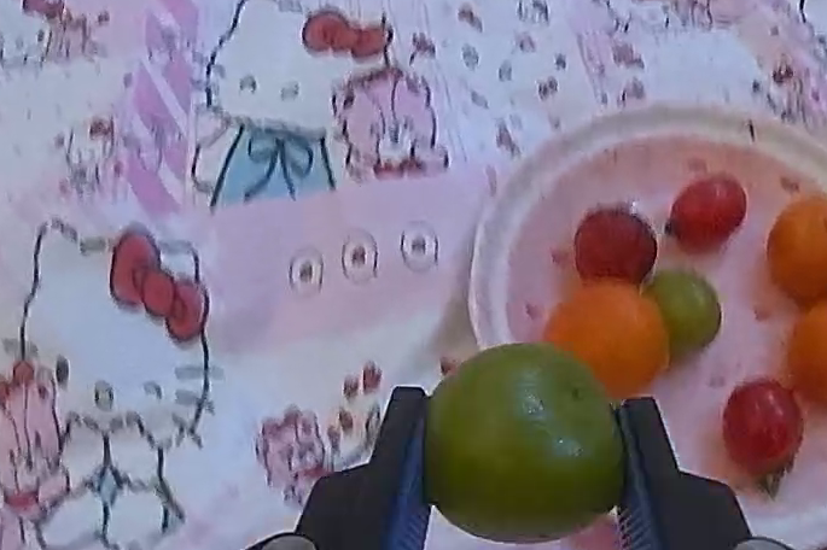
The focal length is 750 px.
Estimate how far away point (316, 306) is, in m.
0.271
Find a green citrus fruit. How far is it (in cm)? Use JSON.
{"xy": [523, 458], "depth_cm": 9.9}
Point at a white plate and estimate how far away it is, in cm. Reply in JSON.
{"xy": [505, 239], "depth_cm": 28.4}
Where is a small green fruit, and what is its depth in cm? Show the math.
Position in the image: (686, 308)
Edge pixels: (673, 269), (700, 350)
Size in the image = √((700 − 673)² + (350 − 269)²) = 85 px
True size ≈ 3.2 cm
Distance from the camera = focal length × true size ÷ size in the image = 750 × 3.2 ÷ 85 = 28.2 cm
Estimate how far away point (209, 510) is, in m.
0.215
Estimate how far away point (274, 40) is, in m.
0.340
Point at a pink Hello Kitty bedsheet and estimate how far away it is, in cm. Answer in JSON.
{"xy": [300, 130], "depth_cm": 30.4}
